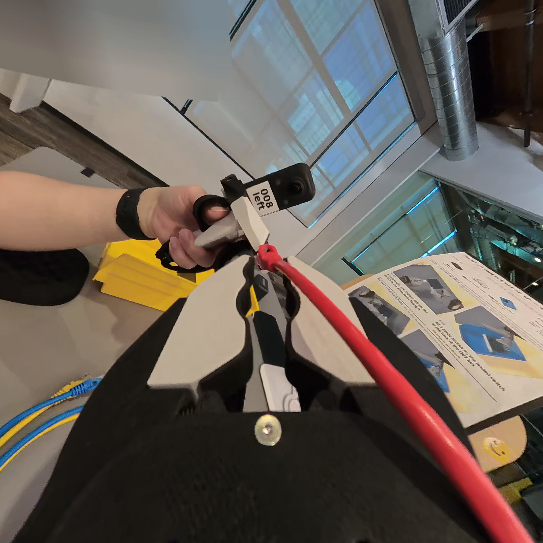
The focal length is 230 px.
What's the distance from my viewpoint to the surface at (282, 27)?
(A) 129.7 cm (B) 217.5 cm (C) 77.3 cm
(B) 217.5 cm
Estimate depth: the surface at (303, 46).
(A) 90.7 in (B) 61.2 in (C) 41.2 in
(A) 90.7 in
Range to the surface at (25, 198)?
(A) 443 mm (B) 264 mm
(B) 264 mm
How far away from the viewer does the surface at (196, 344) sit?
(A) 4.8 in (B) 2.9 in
(B) 2.9 in
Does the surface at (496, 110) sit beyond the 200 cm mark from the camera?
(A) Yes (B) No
(A) Yes
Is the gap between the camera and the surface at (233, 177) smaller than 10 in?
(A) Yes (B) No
(A) Yes
